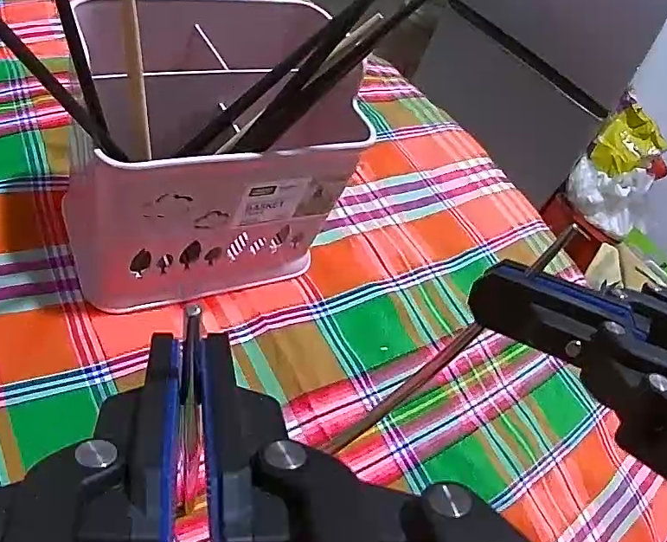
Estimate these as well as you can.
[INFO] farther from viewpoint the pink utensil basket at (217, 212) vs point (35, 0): point (35, 0)
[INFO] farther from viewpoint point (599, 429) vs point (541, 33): point (541, 33)
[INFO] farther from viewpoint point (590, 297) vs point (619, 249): point (619, 249)
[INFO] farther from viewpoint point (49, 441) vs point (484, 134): point (484, 134)
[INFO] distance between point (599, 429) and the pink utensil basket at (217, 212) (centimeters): 32.1
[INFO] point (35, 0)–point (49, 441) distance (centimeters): 46.7
